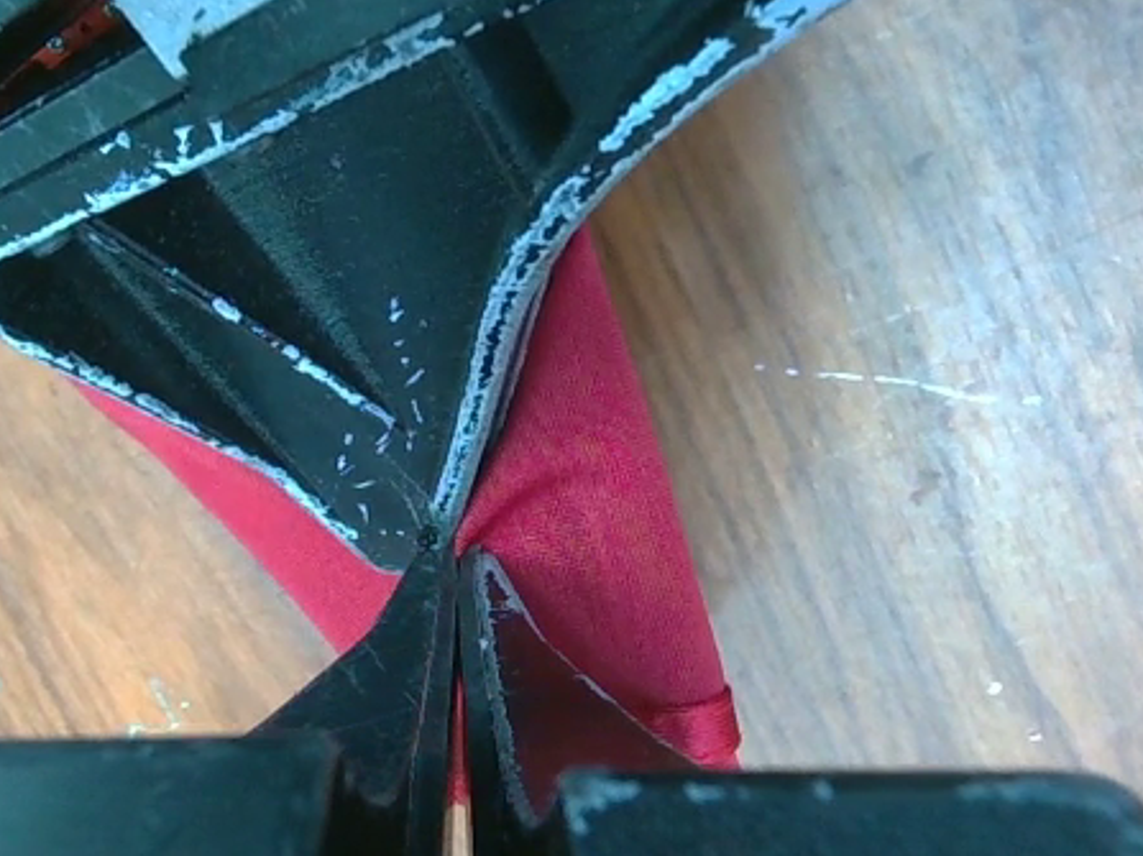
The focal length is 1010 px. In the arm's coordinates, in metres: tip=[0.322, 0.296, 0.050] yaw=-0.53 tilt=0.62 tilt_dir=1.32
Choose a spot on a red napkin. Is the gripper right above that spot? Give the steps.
Red napkin: pixel (568, 507)
Going straight down, the gripper lands at: (501, 492)
Offset right in the image ≈ 0.015 m
Offset up in the image ≈ 0.011 m
Image right, in the arm's axes = (cos(yaw), sin(yaw)) = (cos(-0.53), sin(-0.53)) = (0.863, -0.506)
Image up, in the arm's axes = (-sin(yaw), cos(yaw)) = (0.506, 0.863)
Move = offset right × image right + offset up × image up = 0.015 × (0.863, -0.506) + 0.011 × (0.506, 0.863) = (0.019, 0.002) m
New position = tip + move = (0.322, 0.296) + (0.019, 0.002) = (0.341, 0.298) m
Distance to move = √(0.019² + 0.002²) = 0.019 m
Lined up (within 0.02 m)? 0.019 < 0.02, so yes
